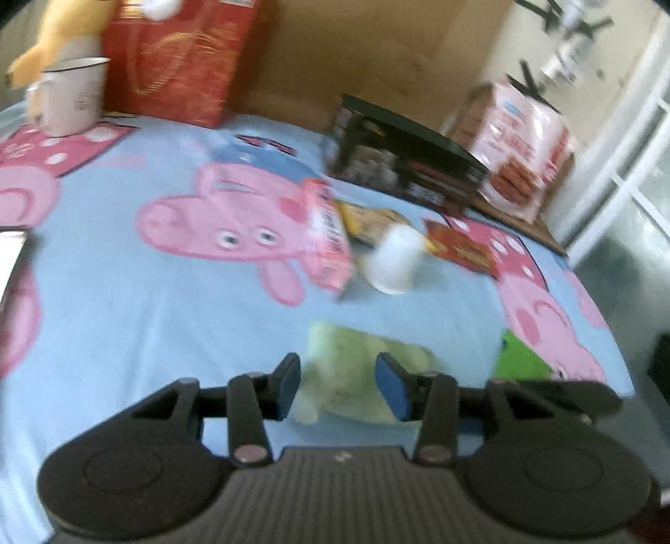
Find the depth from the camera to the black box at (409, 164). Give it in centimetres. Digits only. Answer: 33.5
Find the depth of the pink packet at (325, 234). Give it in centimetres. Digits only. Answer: 22.1
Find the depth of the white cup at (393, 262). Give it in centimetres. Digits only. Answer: 22.5
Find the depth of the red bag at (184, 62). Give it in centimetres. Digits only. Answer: 26.2
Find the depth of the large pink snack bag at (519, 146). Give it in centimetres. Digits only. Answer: 44.6
